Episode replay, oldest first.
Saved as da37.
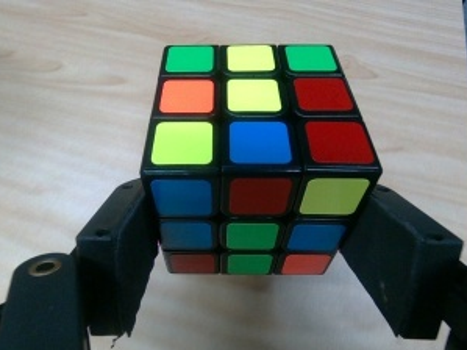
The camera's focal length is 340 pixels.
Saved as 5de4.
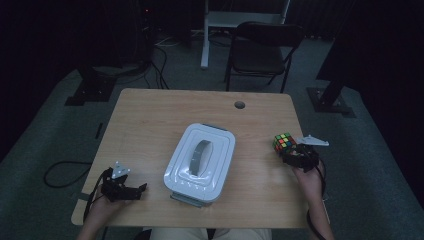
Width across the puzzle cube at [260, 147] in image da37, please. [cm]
5.0
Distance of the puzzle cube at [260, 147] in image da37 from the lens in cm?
7.3
